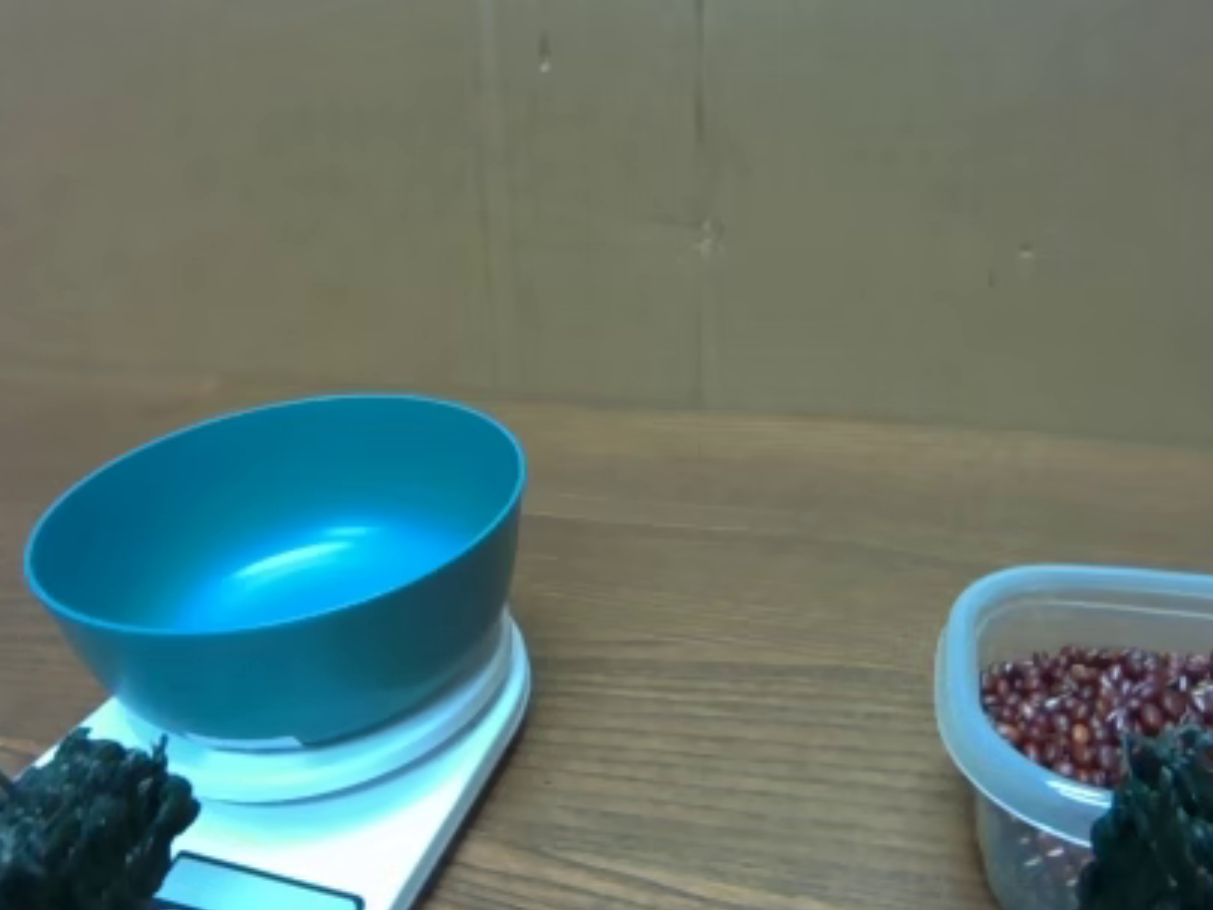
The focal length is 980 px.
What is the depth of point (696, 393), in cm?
65.3
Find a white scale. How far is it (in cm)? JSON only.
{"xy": [309, 851], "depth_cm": 29.8}
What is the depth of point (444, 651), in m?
0.311
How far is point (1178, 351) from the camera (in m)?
0.559
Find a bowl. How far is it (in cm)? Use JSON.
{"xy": [271, 564], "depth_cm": 40.6}
